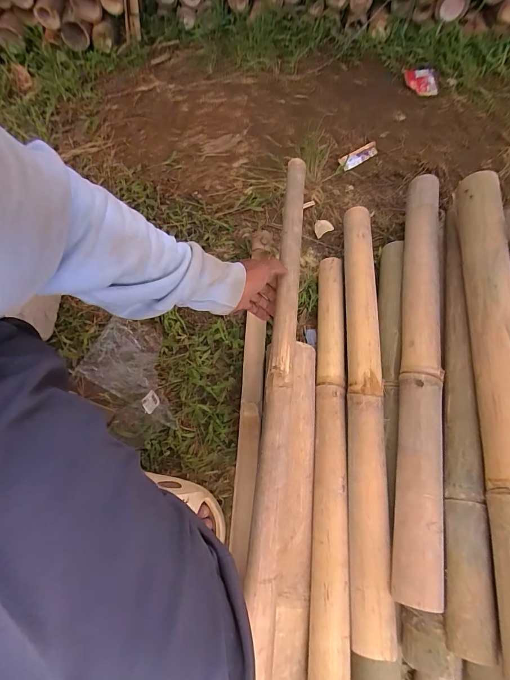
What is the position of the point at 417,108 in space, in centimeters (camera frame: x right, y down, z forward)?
(37.9, -53.8, 79.1)

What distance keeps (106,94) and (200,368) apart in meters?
0.82

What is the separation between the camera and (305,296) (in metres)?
0.68

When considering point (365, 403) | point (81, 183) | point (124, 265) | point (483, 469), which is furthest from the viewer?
point (365, 403)

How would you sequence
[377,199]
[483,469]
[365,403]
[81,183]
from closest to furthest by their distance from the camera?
[81,183] → [483,469] → [365,403] → [377,199]

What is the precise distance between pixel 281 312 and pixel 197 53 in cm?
87.6

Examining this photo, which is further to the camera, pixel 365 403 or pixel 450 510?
pixel 365 403

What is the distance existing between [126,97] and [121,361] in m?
0.75

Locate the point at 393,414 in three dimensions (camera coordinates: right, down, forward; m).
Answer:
(0.217, 0.117, 0.533)

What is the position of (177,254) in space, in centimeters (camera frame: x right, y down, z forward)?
(-8.9, -9.8, 39.2)

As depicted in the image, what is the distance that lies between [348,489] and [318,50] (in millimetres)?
1023

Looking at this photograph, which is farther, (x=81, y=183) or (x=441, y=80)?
(x=441, y=80)

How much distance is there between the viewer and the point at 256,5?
0.86 metres

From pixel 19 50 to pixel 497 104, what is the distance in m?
1.29

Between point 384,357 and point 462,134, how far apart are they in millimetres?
577

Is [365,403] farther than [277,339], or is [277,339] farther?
[365,403]

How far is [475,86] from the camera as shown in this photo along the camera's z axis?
2.590 feet

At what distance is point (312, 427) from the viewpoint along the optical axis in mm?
532

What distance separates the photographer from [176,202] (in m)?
0.78

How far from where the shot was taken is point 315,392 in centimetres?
55.5

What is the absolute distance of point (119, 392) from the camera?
636mm

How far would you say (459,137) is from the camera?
0.76 m

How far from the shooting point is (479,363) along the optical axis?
1.491ft
